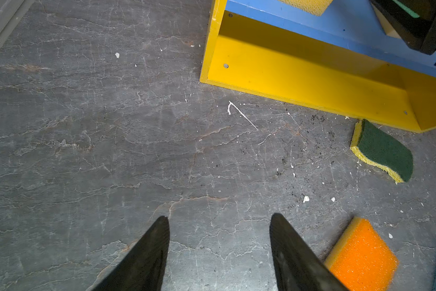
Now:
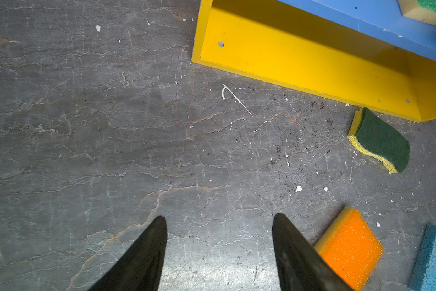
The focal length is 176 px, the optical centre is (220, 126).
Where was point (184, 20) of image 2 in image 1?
[192, 46]
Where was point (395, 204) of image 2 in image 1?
[406, 214]
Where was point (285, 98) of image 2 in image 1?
[287, 112]
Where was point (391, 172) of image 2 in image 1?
[397, 181]
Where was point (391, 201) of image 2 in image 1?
[401, 211]
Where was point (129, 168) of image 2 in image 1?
[143, 180]
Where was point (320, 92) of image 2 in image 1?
[319, 106]
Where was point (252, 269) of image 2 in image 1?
[265, 283]
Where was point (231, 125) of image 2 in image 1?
[238, 138]
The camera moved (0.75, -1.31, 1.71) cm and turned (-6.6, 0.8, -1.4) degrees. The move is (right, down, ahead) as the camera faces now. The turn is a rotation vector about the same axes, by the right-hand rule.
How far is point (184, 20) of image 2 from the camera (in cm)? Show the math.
Same point in image 1: (192, 46)
Lens distortion: small, but non-square pixels can throw off triangulation
Depth by eye ≈ 30.1 cm
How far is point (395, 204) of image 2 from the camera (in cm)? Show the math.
Same point in image 1: (406, 214)
Lens distortion: small, but non-square pixels can throw off triangulation
Depth by eye ≈ 32.0 cm
